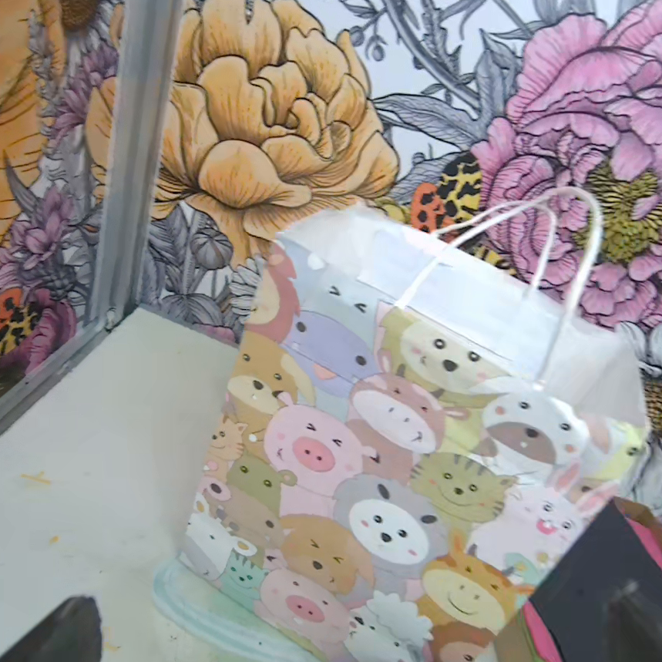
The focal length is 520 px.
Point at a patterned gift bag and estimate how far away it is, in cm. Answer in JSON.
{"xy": [407, 482], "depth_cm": 29.0}
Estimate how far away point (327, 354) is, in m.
0.269
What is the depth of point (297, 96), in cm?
51.4
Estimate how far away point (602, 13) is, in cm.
44.8
